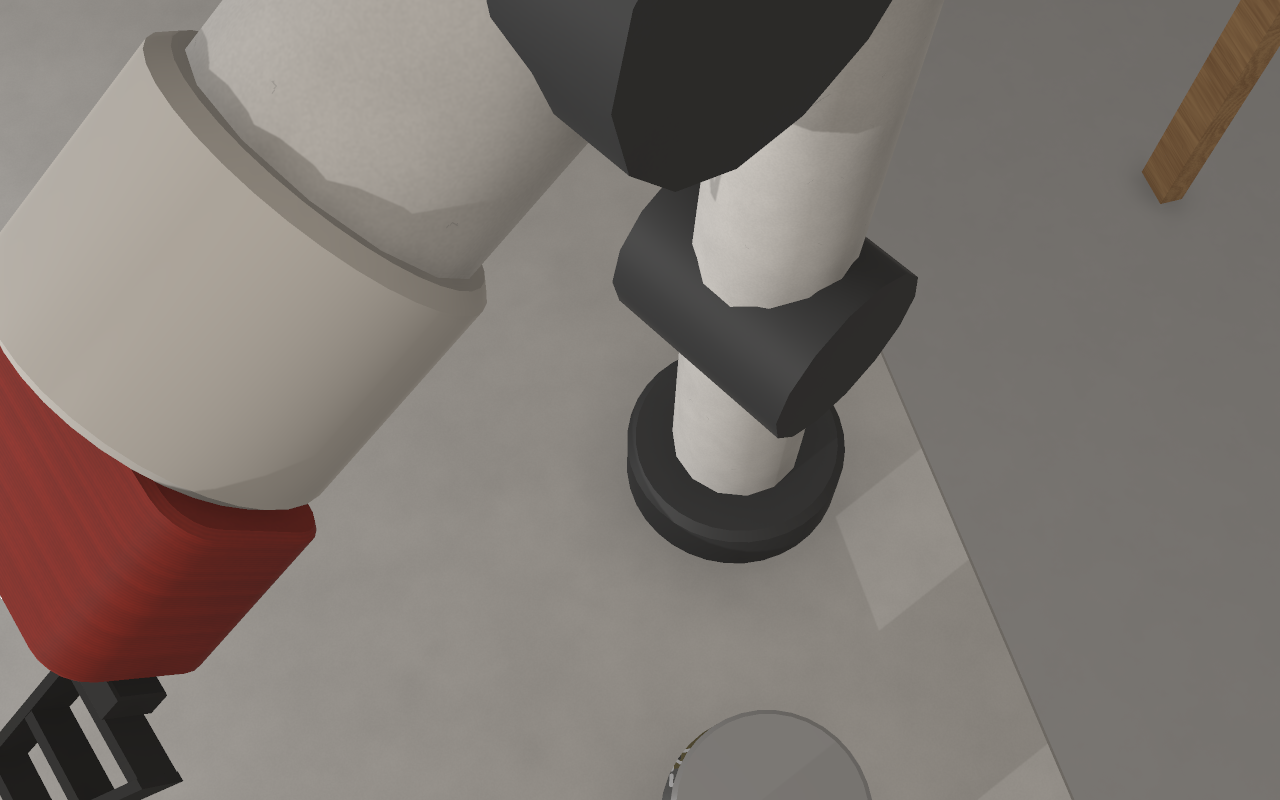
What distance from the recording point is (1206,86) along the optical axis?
1.70 metres

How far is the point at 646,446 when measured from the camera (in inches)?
23.59

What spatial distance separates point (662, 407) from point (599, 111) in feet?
1.41

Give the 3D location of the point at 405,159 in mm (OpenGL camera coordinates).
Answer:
(-36, 37, -195)

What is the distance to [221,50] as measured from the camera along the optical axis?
19.7 cm

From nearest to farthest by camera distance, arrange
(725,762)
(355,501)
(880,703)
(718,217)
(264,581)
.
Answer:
(264,581), (718,217), (725,762), (880,703), (355,501)

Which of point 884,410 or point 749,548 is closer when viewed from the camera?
point 749,548

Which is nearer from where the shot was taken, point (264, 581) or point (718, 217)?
point (264, 581)

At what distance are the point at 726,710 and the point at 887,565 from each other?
106 millimetres

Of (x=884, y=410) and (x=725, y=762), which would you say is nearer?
(x=725, y=762)

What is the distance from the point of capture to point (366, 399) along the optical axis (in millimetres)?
216

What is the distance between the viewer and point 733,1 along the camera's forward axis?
18.4 centimetres

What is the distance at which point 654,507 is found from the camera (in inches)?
23.26

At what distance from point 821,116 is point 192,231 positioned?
0.710ft

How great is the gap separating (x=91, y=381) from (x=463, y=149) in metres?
0.07

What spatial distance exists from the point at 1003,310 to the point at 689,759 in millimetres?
1430

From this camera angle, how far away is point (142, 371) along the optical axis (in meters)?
0.20

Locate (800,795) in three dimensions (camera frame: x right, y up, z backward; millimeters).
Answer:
(57, -141, -454)

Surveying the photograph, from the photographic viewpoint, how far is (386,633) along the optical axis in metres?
0.59

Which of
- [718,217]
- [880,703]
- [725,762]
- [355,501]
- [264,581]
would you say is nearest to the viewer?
[264,581]

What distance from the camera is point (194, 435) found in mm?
203

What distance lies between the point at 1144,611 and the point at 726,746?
1269 millimetres

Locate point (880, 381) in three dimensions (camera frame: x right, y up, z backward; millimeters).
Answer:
(124, 10, -657)
